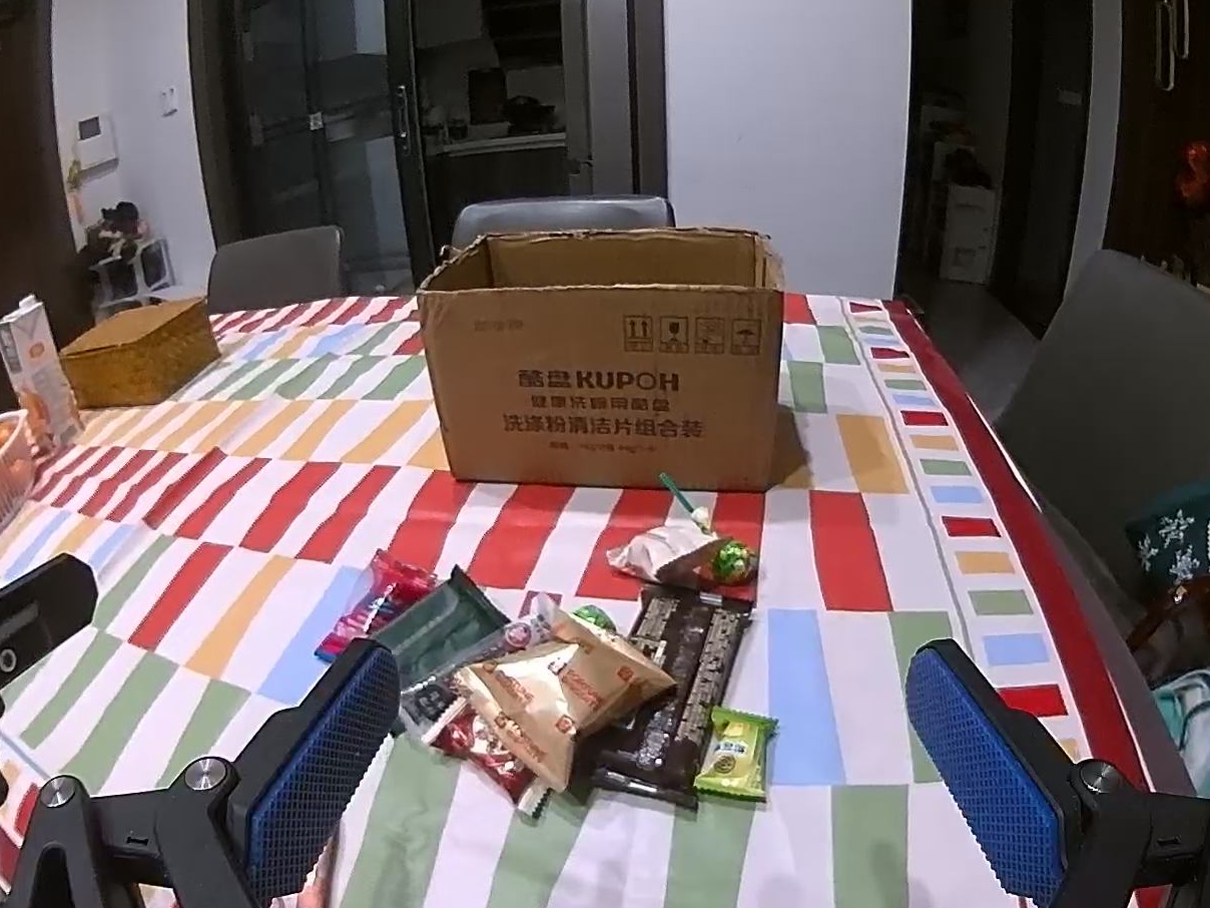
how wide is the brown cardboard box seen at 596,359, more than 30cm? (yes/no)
No.
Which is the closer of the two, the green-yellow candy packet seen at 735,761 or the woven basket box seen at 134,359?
the green-yellow candy packet
